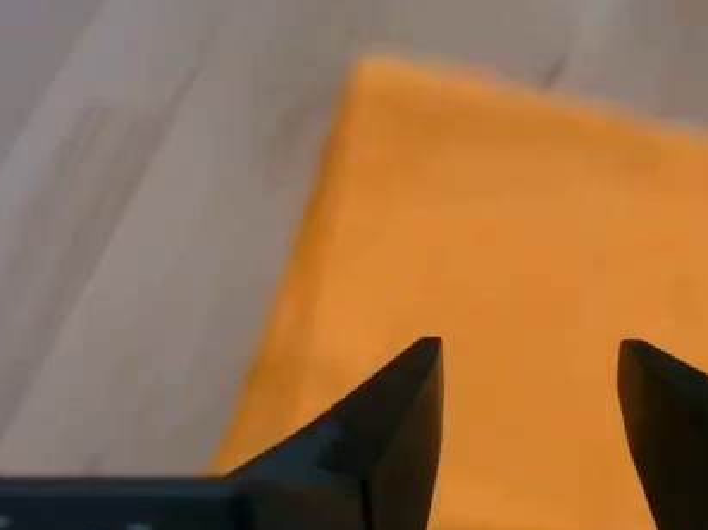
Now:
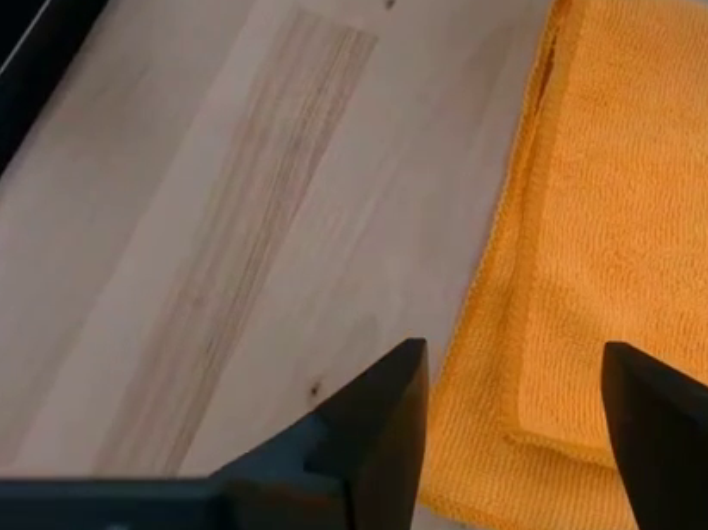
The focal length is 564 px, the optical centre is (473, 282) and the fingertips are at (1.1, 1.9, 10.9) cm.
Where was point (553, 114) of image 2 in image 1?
[339, 189]
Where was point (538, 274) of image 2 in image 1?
[319, 341]
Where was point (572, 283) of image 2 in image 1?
[351, 352]
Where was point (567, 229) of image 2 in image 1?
[350, 294]
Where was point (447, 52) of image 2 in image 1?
[239, 136]
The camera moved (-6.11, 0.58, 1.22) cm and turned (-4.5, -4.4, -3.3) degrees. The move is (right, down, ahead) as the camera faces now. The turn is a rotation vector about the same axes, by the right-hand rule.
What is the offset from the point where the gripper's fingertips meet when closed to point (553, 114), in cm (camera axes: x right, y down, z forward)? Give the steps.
Same point in image 1: (339, 189)
Lens distortion: small
Corrected for the turn = (339, 189) rotated by (4.5, 4.4, 3.3) degrees = (389, 138)
Shift in x = 389 - 553 = -164 px
Pixels from centre = 389 - 473 = -84 px
Depth = (focal length · move right - pixels from centre · move ahead) / shift = (564 · (-6.11) - (-84) · 1.22) / (-164) = (-3446.04 - (-102.48)) / (-164) = -3343.56 / (-164) = 20.4 cm
Right of the camera = (x - centre x) · depth / focal length = (553 - 473) · 20.4 / 564 = 2.9 cm
Down from the camera = (y - centre y) · depth / focal length = (114 - 282) · 20.4 / 564 = -6.1 cm
Offset = (right, down, depth) - fingertips = (2.9, -6.1, 20.4) - (1.1, 1.9, 10.9) = (1.8, -8.0, 9.5) cm
Between the fingers? no
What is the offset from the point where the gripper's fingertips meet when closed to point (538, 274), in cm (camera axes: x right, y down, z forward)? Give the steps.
Same point in image 1: (319, 341)
Lens distortion: small
Corrected for the turn = (319, 341) rotated by (4.5, 4.4, 3.3) degrees = (363, 288)
Shift in x = 363 - 538 = -175 px
Pixels from centre = 363 - 473 = -110 px
Depth = (focal length · move right - pixels from centre · move ahead) / shift = (564 · (-6.11) - (-110) · 1.22) / (-175) = (-3446.04 - (-134.2)) / (-175) = -3311.84 / (-175) = 18.9 cm
Right of the camera = (x - centre x) · depth / focal length = (538 - 473) · 18.9 / 564 = 2.2 cm
Down from the camera = (y - centre y) · depth / focal length = (274 - 282) · 18.9 / 564 = -0.3 cm
Offset = (right, down, depth) - fingertips = (2.2, -0.3, 18.9) - (1.1, 1.9, 10.9) = (1.1, -2.2, 8.0) cm
Between the fingers? no
